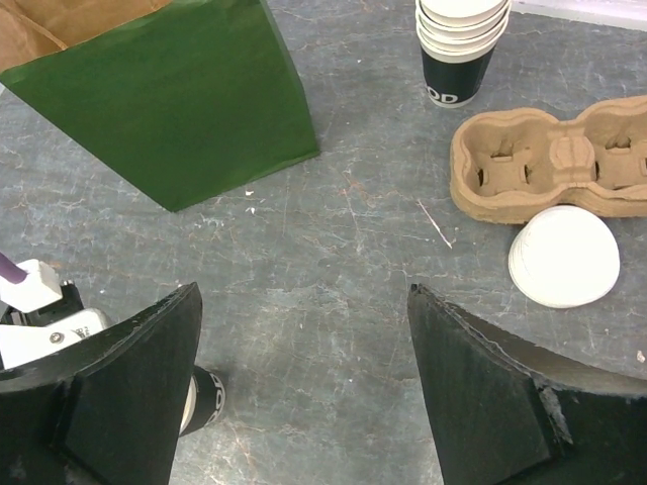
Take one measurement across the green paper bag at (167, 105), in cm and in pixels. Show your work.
Actual span ≈ 25.1 cm
Edges: (30, 105), (306, 105)
Span in the image = 306 - 30 = 276 px
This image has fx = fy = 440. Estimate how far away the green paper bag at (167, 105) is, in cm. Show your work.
Distance = focal length × actual span / span in the image = 440 × 25.1 / 276 = 40.0 cm
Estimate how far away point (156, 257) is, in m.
0.560
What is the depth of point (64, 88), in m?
0.349
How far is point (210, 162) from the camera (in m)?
0.501
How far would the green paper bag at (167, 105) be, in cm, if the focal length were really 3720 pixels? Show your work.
Distance = focal length × actual span / span in the image = 3720 × 25.1 / 276 = 338.3 cm
